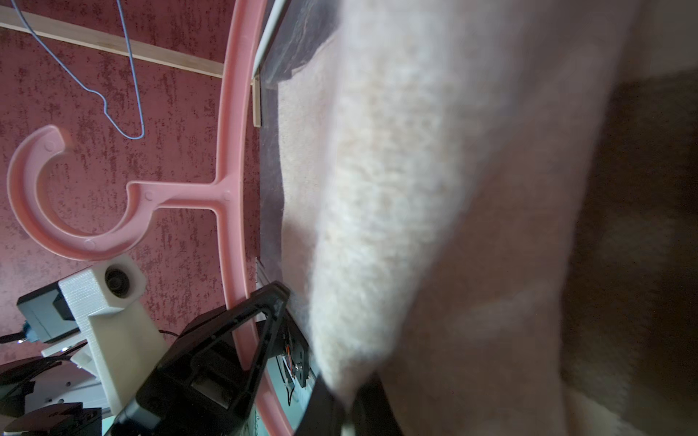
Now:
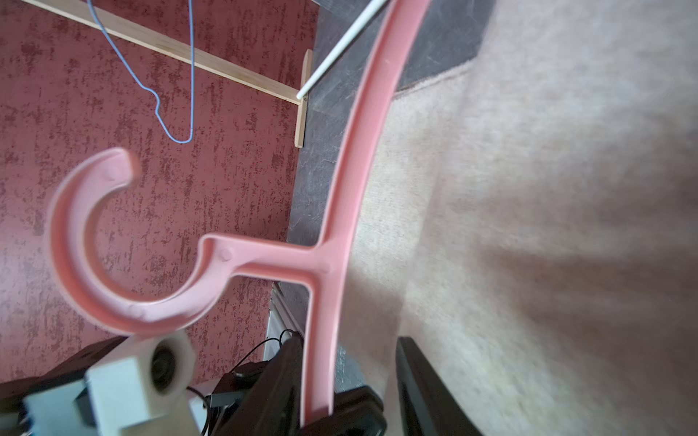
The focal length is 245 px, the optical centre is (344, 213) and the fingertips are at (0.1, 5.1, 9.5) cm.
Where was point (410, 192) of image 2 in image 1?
[318, 147]
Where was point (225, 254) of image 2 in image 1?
[148, 195]
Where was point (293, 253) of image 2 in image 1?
[201, 188]
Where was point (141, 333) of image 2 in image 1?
[95, 258]
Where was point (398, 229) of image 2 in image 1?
[314, 181]
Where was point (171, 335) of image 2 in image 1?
[120, 260]
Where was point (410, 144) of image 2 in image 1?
[314, 106]
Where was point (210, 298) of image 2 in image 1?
[142, 229]
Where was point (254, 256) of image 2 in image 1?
[173, 194]
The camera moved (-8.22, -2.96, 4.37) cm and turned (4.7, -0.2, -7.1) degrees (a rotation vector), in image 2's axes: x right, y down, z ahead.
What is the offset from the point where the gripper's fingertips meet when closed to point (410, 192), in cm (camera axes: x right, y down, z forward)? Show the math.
Match in image 1: (318, 147)
Lens distortion: small
Without the rotation = (318, 147) rotated by (-4.7, 0.2, 7.1) degrees = (326, 166)
Shift in x = 326 − 410 = -84 px
Pixels from centre = 326 − 344 = -18 px
Depth = (focal length × move right − pixels from centre × move ahead) ÷ shift = (245 × (-8.22) − (-18) × 4.37) ÷ (-84) = (-2013.9 − (-78.66)) ÷ (-84) = -1935.24 ÷ (-84) = 23.0 cm
Right of the camera = (x − centre x) × depth ÷ focal length = (410 − 344) × 23.0 ÷ 245 = 6.2 cm
Down from the camera = (y − centre y) × depth ÷ focal length = (192 − 213) × 23.0 ÷ 245 = -2.0 cm
From the fingertips = (right, down, depth) − fingertips = (6.2, -2.0, 23.0) − (0.1, 5.1, 9.5) = (6.1, -7.1, 13.5) cm
If I closed now, would that point be between the fingertips? no
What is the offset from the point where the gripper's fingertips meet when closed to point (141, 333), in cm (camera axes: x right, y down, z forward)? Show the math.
Match in image 1: (95, 258)
Lens distortion: small
Without the rotation = (95, 258) rotated by (-4.7, 0.2, 7.1) degrees = (88, 247)
Shift in y = 247 − 333 = -86 px
Pixels from centre = 247 − 213 = 34 px
Depth = (focal length × move down − pixels from centre × move ahead) ÷ shift = (245 × (-2.96) − 34 × 4.37) ÷ (-86) = (-725.2 − 148.58) ÷ (-86) = -873.78 ÷ (-86) = 10.2 cm
Right of the camera ≈ -8.5 cm
Down from the camera ≈ 4.7 cm
From the fingertips = (right, down, depth) − fingertips = (-8.5, 4.7, 10.2) − (0.1, 5.1, 9.5) = (-8.6, -0.4, 0.7) cm
If I closed now, would that point be between the fingertips? no
